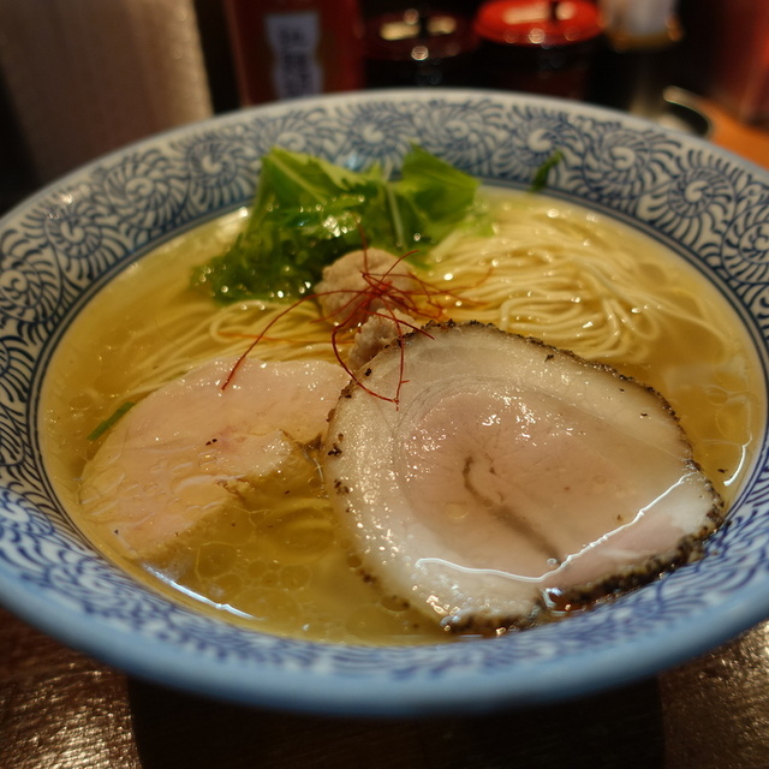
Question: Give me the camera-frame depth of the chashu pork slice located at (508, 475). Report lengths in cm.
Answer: About 22.8 cm.

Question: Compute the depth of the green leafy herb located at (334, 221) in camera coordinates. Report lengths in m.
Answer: About 0.298 m.

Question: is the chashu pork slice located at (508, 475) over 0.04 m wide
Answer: Yes.

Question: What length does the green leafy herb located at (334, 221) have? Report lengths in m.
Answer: About 0.088 m.

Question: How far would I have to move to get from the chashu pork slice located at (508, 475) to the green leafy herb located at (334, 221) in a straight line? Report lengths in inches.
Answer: About 4.2 in.

